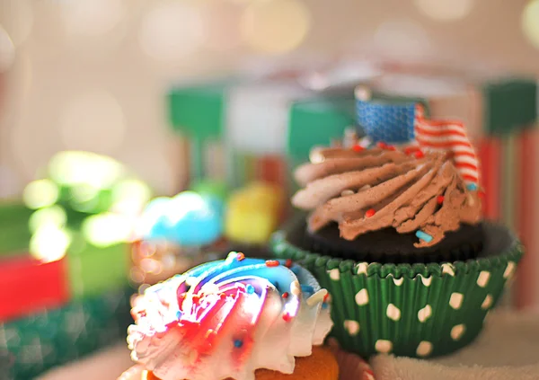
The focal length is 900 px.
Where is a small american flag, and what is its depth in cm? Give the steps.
Location: (447, 143)
Opposite edges: (415, 112), (478, 172)
Size in the image = √((478 - 415)² + (172 - 112)²) = 87 px
Physical size ≈ 2.5 cm
Depth = focal length × physical size / size in the image = 900 × 2.5 / 87 = 25.9 cm
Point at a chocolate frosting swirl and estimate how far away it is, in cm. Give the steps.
Location: (385, 192)
Opposite edges: (297, 181), (481, 205)
Size in the image = √((481 - 297)² + (205 - 181)²) = 186 px
Physical size ≈ 5.0 cm
Depth = focal length × physical size / size in the image = 900 × 5.0 / 186 = 24.2 cm
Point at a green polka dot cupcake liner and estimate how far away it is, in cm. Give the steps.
Location: (410, 296)
Opposite edges: (278, 257), (502, 291)
Size in the image = √((502 - 278)² + (291 - 257)²) = 227 px
Physical size ≈ 6.2 cm
Depth = focal length × physical size / size in the image = 900 × 6.2 / 227 = 24.6 cm
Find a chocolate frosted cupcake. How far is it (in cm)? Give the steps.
Location: (397, 248)
Opposite edges: (304, 165), (481, 323)
Size in the image = √((481 - 304)² + (323 - 165)²) = 237 px
Physical size ≈ 6.5 cm
Depth = focal length × physical size / size in the image = 900 × 6.5 / 237 = 24.7 cm
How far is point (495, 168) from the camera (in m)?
0.359
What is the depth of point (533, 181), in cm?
38.0
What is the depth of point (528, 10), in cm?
39.2
